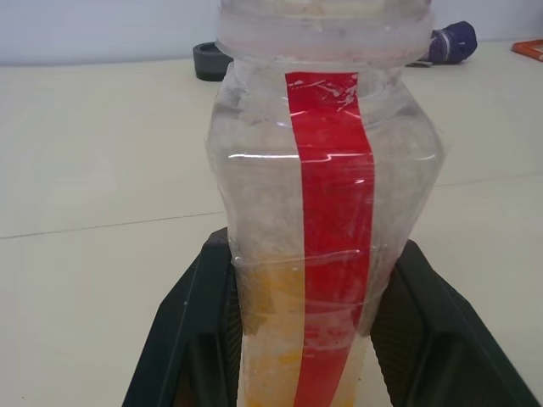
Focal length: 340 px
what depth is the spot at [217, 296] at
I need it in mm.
61 millimeters
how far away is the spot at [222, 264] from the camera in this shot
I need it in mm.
68 millimeters
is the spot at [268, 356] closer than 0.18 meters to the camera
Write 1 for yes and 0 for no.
1
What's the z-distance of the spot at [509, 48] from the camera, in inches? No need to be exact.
22 inches
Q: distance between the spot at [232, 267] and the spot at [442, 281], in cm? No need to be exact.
4 centimeters
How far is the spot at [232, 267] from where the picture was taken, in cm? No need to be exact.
7 centimeters
